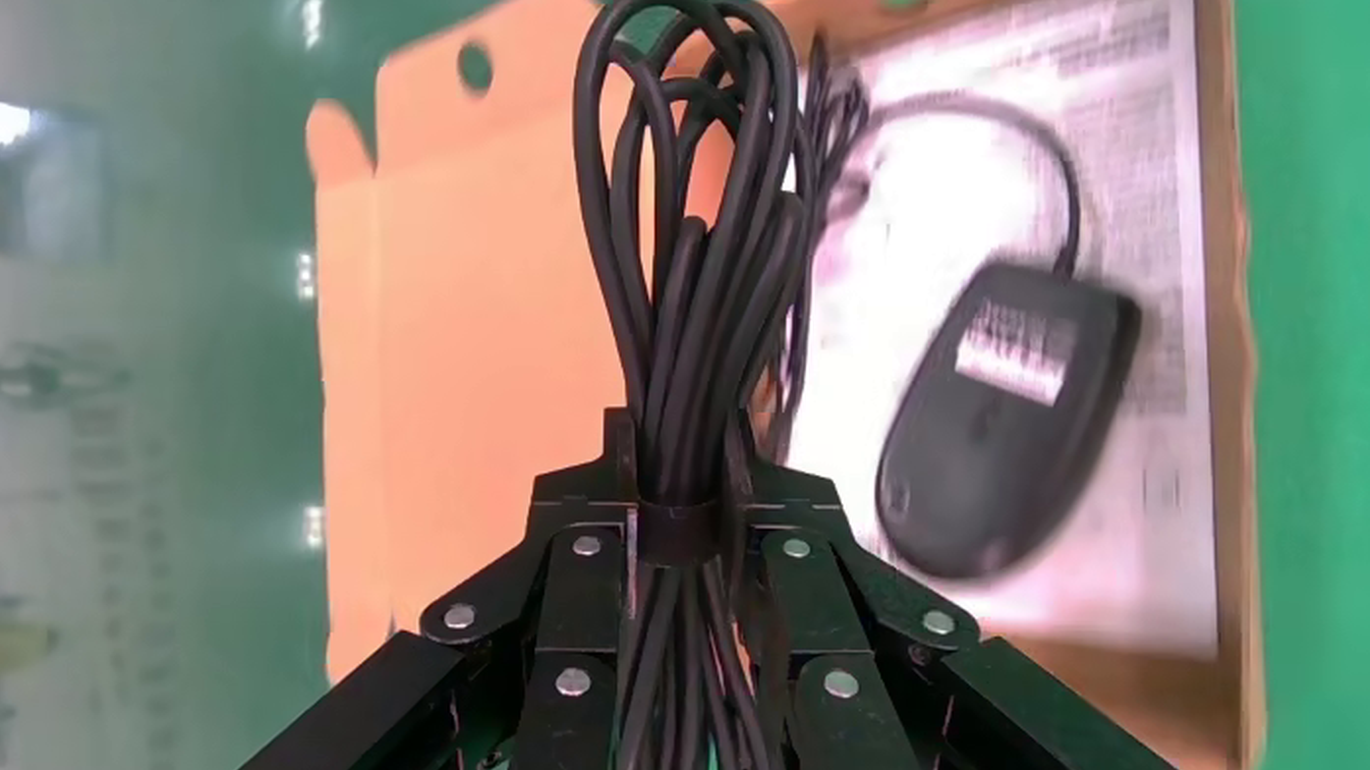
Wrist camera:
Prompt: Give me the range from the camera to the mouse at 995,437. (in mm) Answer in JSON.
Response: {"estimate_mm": 265}

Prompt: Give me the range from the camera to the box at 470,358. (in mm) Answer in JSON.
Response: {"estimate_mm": 394}

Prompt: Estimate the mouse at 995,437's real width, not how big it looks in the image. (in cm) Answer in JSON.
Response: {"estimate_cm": 6.0}

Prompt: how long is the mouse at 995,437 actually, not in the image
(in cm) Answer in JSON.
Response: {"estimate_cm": 10.1}

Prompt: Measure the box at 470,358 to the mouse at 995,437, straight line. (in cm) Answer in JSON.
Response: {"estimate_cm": 23.0}

